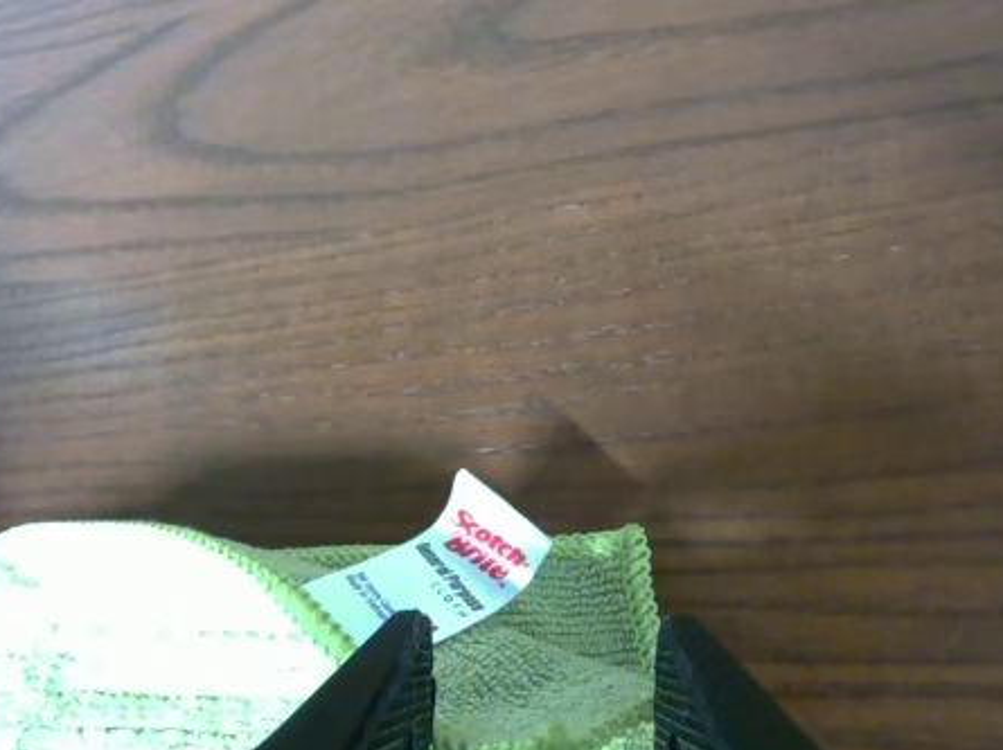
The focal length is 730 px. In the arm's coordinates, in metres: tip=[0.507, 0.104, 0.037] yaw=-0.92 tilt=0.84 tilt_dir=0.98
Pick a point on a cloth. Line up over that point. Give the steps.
Cloth: pixel (64, 672)
Spot straight below the gripper: (600, 672)
Gap right in the picture ≈ -0.115 m
Gap up in the picture ≈ -0.001 m
Picture right, in the arm's axes = (cos(yaw), sin(yaw)) = (cos(-0.92), sin(-0.92)) = (0.606, -0.796)
Picture up, in the arm's axes = (-sin(yaw), cos(yaw)) = (0.796, 0.606)
Move = gap right × picture right + gap up × picture up = -0.115 × (0.606, -0.796) + (-0.001) × (0.796, 0.606) = (-0.070, 0.091) m
Goal = tip + move = (0.507, 0.104) + (-0.070, 0.091) = (0.437, 0.195) m
Distance to move = √((-0.070)² + 0.091²) = 0.115 m
Lined up already (within 0.02 m)? 0.115 ≥ 0.02, so no
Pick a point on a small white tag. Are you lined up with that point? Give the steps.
Small white tag: pixel (460, 570)
Spot straight below the gripper: (600, 672)
Gap right in the picture ≈ -0.026 m
Gap up in the picture ≈ 0.017 m
Picture right, in the arm's axes = (cos(yaw), sin(yaw)) = (cos(-0.92), sin(-0.92)) = (0.606, -0.796)
Picture up, in the arm's axes = (-sin(yaw), cos(yaw)) = (0.796, 0.606)
Move = gap right × picture right + gap up × picture up = -0.026 × (0.606, -0.796) + 0.017 × (0.796, 0.606) = (-0.002, 0.031) m
Goal = tip + move = (0.507, 0.104) + (-0.002, 0.031) = (0.505, 0.135) m
Distance to move = √((-0.002)² + 0.031²) = 0.031 m
Lined up (within 0.02 m)? 0.031 ≥ 0.02, so no
